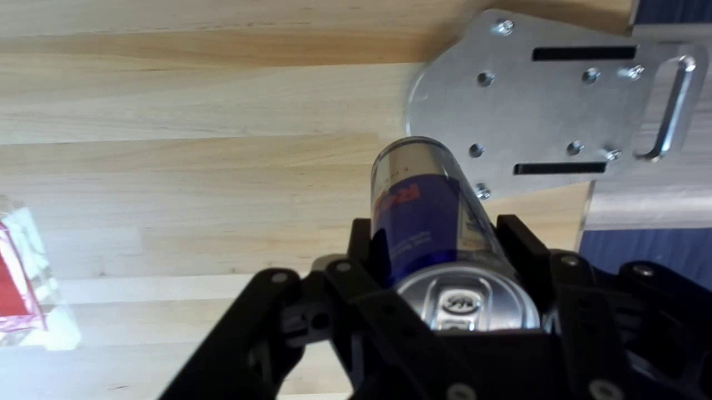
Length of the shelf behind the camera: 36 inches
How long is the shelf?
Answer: 36 inches
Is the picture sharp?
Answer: It is somewhat soft and blurry, especially around the gripper and the item it holds.
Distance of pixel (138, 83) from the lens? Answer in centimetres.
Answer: 39.3 cm.
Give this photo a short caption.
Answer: Gripper holding a drink can
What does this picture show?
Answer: A black gripper holds a blue and silver drink can above a light wooden surface, with a metal plate fixed nearby and a clear and red item at the left edge.
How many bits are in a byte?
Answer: Eight bits
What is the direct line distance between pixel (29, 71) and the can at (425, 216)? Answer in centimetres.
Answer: 43.4 cm.
